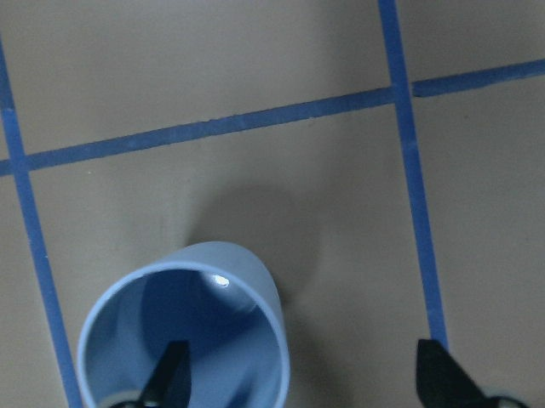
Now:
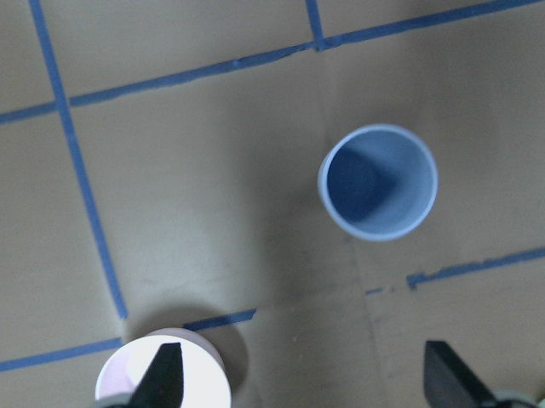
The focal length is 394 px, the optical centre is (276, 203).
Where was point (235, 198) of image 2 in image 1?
out of view
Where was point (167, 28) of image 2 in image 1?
out of view
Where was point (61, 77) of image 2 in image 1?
[399, 55]
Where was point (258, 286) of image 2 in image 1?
out of view
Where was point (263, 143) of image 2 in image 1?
out of view
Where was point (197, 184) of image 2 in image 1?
out of view
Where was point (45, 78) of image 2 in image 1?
[373, 55]
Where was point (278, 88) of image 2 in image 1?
out of view
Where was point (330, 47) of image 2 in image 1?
out of view
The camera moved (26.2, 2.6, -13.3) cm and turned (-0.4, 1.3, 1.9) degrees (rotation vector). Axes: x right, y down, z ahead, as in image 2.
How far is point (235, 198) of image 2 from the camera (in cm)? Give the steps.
Same point in image 1: out of view, so can't triangulate
Estimated depth ≈ 37.6 cm
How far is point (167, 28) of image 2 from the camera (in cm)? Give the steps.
Same point in image 1: out of view, so can't triangulate
Estimated depth ≈ 35.9 cm
